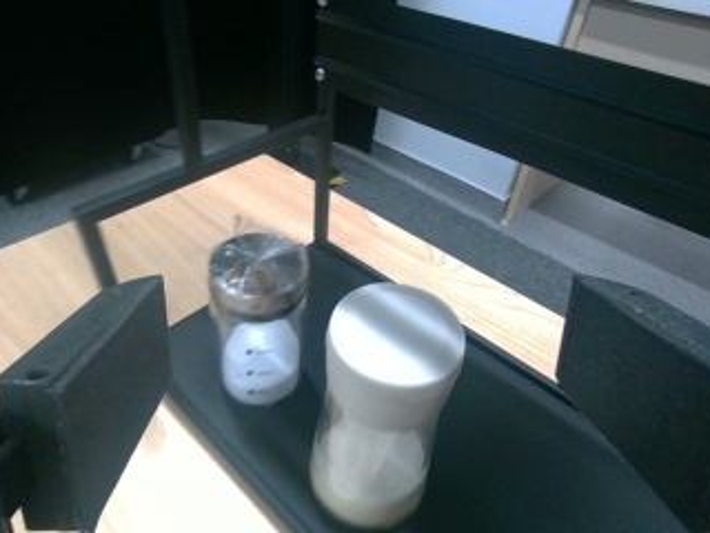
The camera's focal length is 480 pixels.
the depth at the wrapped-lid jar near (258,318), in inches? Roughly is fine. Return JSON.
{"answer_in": 12}
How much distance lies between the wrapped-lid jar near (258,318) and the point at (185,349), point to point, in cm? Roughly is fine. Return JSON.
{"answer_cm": 11}
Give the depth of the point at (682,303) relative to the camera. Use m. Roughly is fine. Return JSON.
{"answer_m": 1.49}
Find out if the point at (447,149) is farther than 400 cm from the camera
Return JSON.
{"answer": false}
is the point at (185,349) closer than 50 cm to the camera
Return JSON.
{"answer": true}
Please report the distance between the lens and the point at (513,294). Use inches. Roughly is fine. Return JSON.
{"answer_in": 19}
